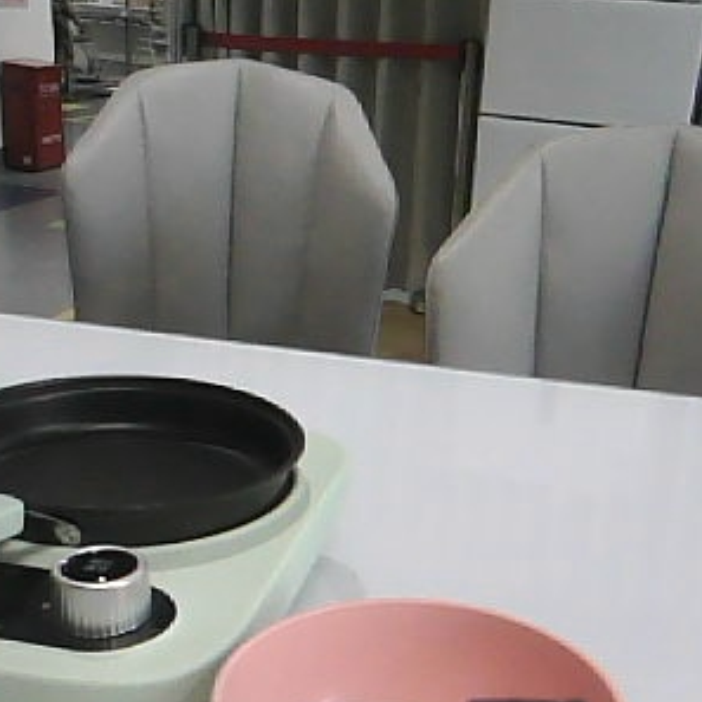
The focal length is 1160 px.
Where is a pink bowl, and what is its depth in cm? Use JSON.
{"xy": [417, 655], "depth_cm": 42.5}
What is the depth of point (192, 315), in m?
1.802
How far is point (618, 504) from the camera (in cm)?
68.1
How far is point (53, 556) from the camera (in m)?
0.439
